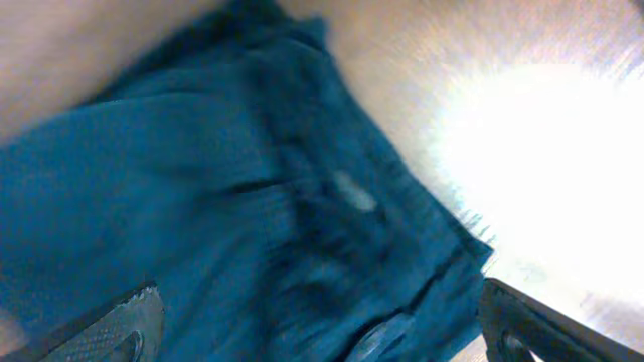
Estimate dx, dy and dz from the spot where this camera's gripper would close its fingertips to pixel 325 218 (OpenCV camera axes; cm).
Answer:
(0.2, -0.7, 14.1)

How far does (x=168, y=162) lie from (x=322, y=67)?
126 mm

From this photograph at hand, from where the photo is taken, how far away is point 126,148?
21.8 centimetres

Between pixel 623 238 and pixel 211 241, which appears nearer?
pixel 211 241

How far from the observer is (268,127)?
0.230 m

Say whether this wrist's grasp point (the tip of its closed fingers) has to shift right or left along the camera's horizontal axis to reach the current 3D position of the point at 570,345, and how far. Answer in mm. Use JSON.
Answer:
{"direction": "right", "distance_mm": 48}

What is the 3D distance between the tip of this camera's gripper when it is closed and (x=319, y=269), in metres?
0.144

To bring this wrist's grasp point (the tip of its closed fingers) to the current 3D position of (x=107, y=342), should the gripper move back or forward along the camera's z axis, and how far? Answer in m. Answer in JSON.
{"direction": "back", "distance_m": 0.023}

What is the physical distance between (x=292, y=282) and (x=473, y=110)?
0.185 metres

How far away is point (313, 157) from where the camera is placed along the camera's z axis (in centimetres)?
23.4

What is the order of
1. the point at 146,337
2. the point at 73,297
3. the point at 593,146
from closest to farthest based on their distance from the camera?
the point at 146,337 → the point at 73,297 → the point at 593,146

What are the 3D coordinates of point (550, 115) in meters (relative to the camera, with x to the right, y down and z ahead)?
(0.177, -0.052, 0.252)

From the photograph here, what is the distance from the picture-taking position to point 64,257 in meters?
0.217

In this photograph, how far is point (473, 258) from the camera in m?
0.250

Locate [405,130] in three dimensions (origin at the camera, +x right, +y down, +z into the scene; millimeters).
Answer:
(60, -38, 241)

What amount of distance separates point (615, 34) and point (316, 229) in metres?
0.279

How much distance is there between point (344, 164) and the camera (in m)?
0.236

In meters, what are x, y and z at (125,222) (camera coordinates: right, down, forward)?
(-0.136, 0.028, 0.222)

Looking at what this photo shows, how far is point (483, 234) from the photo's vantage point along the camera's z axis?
250mm

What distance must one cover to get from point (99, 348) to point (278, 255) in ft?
0.546

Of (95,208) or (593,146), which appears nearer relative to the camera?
(95,208)

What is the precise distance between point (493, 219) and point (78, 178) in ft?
0.976

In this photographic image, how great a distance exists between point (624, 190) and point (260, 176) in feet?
0.950

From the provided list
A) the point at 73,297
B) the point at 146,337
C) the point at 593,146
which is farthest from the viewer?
the point at 593,146

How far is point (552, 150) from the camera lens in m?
0.253

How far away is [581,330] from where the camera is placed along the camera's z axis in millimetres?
64
